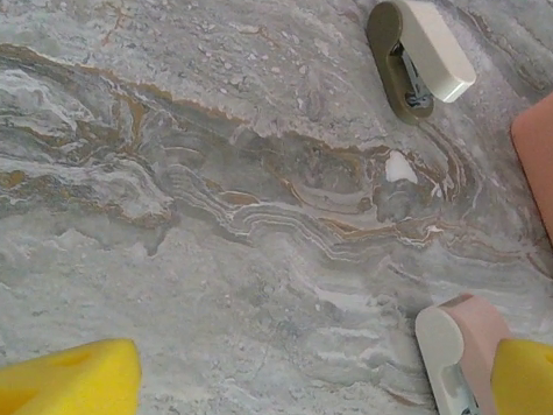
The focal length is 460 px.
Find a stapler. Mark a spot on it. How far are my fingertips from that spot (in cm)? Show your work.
Where the fingertips would meet: at (316, 365), depth ≈ 9.3 cm
Stapler: at (424, 67), depth ≈ 23.2 cm
Forward = object depth − fingertip depth = 23.2 − 9.3 = 13.9 cm
Right of the fingertips ≈ 5.7 cm
Down from the fingertips ≈ -9.9 cm
Straight-line distance = √(forward² + right² + down²) = √(13.9² + 5.7² + (-9.9)²) = 18.0 cm
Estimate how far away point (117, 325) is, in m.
0.156
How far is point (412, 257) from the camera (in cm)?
23.2
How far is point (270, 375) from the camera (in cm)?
17.8
